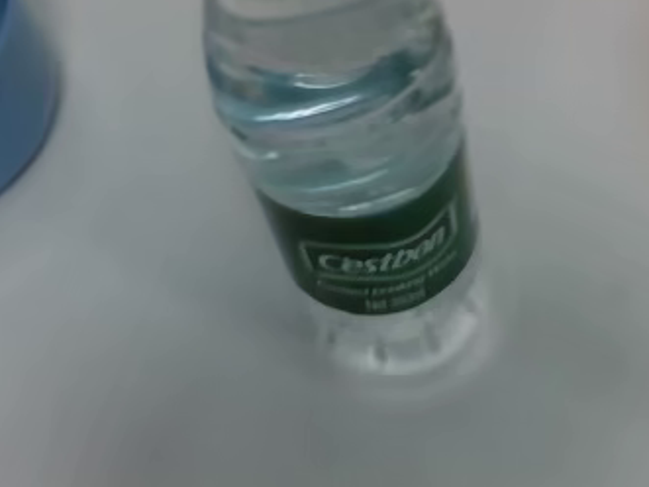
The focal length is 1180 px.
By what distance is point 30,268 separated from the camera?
383 millimetres

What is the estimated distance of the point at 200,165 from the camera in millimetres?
396

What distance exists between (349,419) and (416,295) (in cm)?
5.5

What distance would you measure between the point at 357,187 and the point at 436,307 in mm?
65

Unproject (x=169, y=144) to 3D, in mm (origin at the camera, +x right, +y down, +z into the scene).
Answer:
(-52, -33, 403)

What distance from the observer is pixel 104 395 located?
1.157ft

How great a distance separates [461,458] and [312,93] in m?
0.130

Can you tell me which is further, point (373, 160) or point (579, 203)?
point (579, 203)

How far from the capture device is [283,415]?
341mm

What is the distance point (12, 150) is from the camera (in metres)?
0.389

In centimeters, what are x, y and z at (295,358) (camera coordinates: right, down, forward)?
(-0.9, 3.4, 35.1)

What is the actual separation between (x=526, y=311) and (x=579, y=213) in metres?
0.038

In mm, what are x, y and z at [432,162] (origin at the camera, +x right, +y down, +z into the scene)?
(24, -18, 260)

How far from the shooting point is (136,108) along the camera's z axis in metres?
0.413

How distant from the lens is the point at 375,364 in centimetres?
34.2

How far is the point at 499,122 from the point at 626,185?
47 mm

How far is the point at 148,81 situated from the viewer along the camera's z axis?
0.418 m

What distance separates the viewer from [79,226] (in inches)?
15.36

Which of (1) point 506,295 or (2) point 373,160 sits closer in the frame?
(2) point 373,160

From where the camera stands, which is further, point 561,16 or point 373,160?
point 561,16

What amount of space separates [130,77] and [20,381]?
0.119 m
